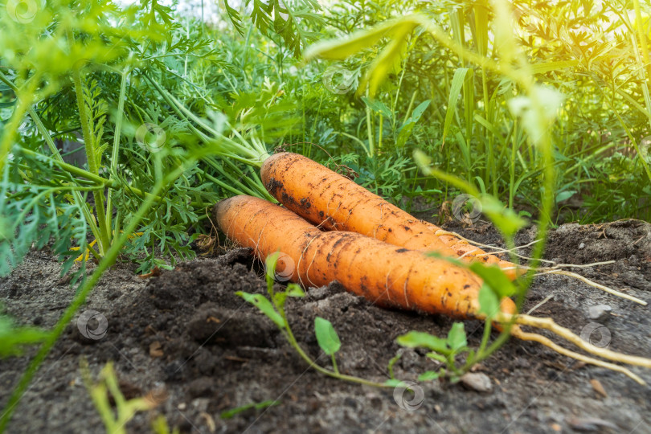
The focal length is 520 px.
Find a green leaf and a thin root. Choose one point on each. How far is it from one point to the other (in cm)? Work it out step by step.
Green leaf: at (358, 40), depth ≈ 18.9 cm
Thin root: at (572, 353), depth ≈ 21.5 cm
Gap across the image ≈ 15.1 cm
Depth gap = 21.5 - 18.9 = 2.6 cm
Distance = sqrt(gap across the image^2 + depth gap^2) = sqrt(15.1^2 + 2.6^2) = 15.3 cm
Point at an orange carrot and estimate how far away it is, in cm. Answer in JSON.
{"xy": [351, 261], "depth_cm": 29.7}
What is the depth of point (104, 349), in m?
0.22
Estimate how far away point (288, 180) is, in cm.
37.9
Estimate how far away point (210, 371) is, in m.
0.20
